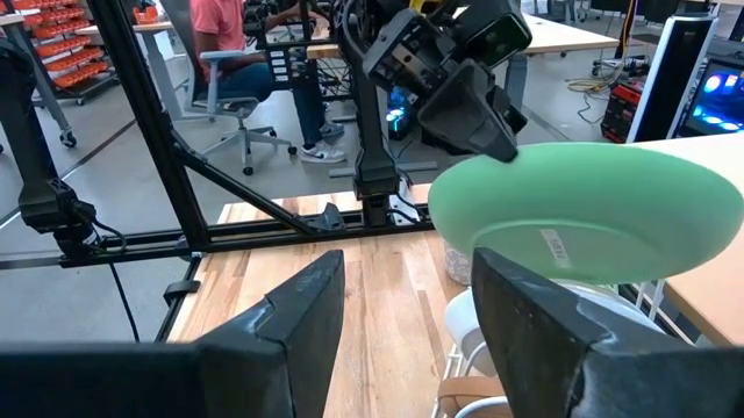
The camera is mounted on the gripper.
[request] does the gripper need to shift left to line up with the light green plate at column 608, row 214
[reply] no
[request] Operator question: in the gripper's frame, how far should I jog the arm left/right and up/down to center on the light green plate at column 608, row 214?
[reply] Right by 5.9 in; down by 1.4 in.
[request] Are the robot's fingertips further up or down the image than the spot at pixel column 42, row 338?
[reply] Up.
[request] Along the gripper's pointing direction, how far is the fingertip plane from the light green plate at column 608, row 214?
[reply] About 5.6 in.
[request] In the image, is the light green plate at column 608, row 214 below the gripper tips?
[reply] No.
